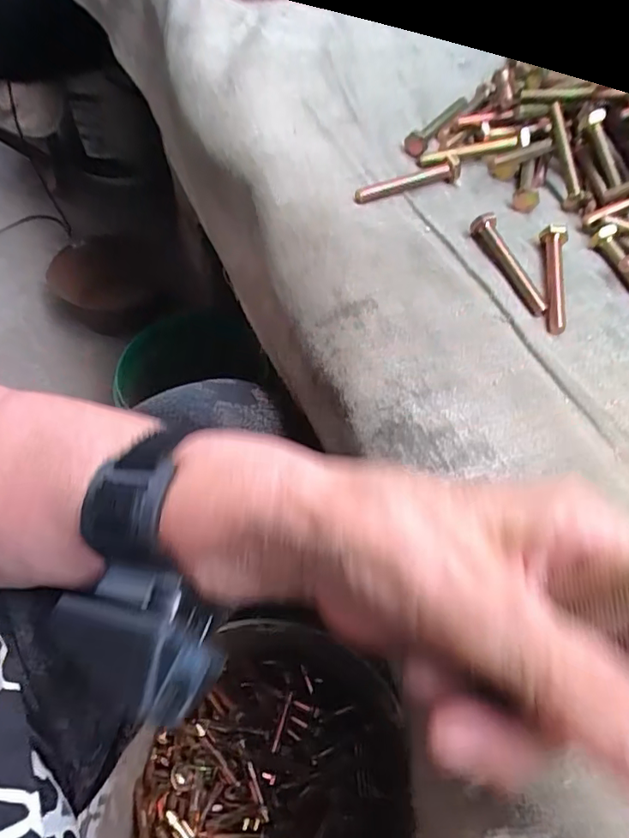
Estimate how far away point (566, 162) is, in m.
0.307
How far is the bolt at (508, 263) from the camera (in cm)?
27.5
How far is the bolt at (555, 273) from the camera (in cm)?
27.2
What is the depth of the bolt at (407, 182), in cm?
30.5
